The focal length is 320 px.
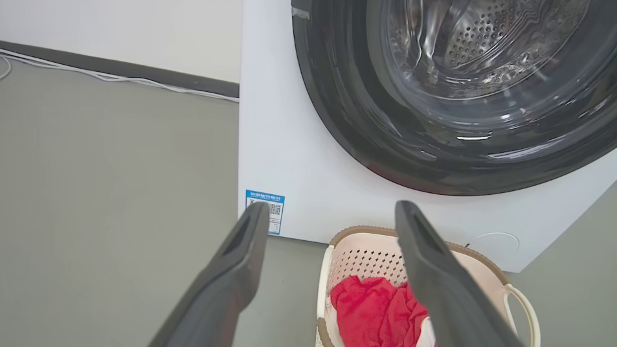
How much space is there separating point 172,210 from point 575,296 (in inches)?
36.87

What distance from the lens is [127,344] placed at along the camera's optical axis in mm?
470

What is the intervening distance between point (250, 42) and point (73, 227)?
48.8 cm

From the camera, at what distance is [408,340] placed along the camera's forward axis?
1.511 ft

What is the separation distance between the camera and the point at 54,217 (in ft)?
2.024

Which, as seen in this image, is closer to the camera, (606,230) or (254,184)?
(254,184)

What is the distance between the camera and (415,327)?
1.523 ft

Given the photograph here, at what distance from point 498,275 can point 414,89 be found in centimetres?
31.7

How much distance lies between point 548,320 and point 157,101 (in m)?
1.115

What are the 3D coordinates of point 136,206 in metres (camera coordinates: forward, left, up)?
(0.671, 0.347, -0.068)

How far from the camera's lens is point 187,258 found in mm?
596

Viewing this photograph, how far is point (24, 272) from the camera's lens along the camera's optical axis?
0.526 metres

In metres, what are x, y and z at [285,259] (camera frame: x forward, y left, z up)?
(0.624, 0.044, -0.168)

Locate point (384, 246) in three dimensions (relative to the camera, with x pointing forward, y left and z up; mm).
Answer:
(525, -128, -124)

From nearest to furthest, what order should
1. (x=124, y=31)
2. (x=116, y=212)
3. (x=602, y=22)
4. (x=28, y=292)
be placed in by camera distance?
(x=602, y=22), (x=28, y=292), (x=116, y=212), (x=124, y=31)

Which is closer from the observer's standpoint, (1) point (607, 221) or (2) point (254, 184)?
(2) point (254, 184)

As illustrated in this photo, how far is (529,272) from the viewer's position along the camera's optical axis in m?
0.705

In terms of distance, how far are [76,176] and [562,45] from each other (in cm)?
89.5

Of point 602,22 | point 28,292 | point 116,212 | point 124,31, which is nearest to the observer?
point 602,22

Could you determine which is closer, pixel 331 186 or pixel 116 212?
pixel 331 186

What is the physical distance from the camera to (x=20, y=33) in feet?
3.541

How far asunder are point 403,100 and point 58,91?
951 mm

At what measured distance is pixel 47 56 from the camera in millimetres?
1072
